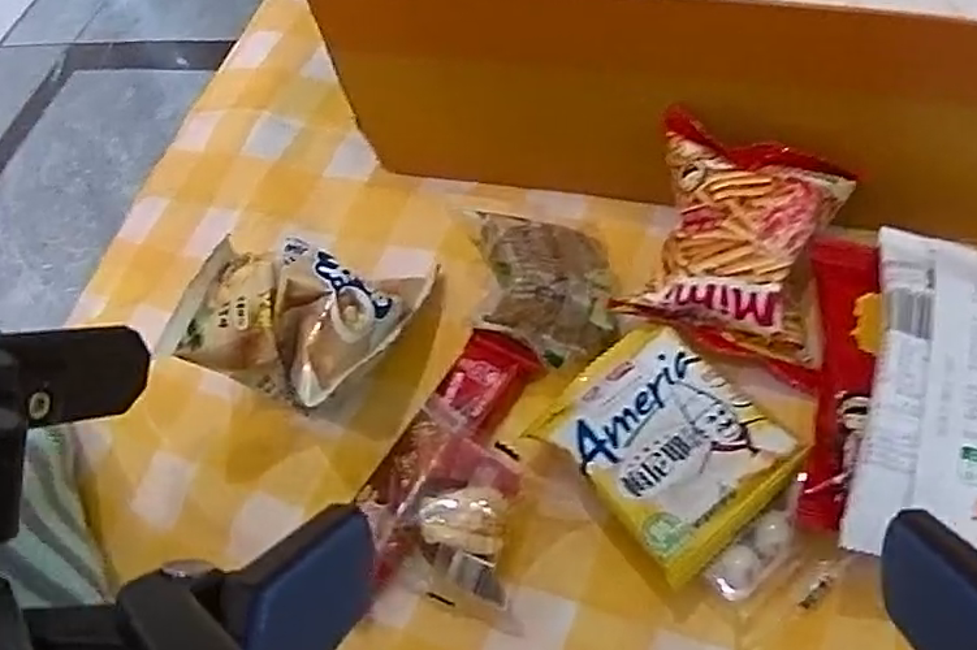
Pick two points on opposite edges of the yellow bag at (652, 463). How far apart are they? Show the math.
Physical span ≈ 6.3 cm
Edge pixels: (605, 510), (733, 385)
Span in pixels = √((733 - 605)² + (510 - 385)²) = 179 px
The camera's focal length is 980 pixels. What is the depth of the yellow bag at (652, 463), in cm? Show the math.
Distance from the camera = focal length · physical span / span in pixels = 980 · 6.3 / 179 = 34.5 cm
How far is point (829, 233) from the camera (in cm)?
41.3
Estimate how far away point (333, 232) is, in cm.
44.8
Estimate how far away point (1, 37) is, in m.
1.374
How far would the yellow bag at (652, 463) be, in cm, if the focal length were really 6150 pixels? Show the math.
Distance from the camera = focal length · physical span / span in pixels = 6150 · 6.3 / 179 = 216.5 cm
